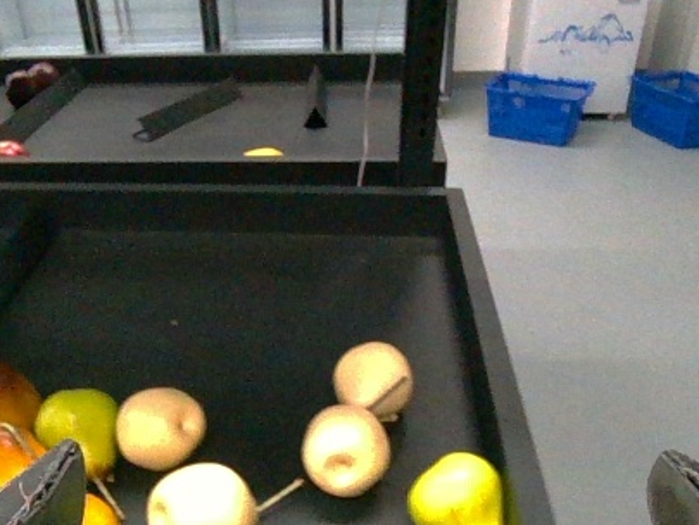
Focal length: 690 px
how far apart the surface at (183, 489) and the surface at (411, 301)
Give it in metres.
0.438
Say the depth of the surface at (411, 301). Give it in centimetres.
88.2
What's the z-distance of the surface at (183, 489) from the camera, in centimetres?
51.6
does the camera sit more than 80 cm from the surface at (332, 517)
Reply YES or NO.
NO.
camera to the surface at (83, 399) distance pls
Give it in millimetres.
603
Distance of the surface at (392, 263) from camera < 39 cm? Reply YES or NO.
NO.
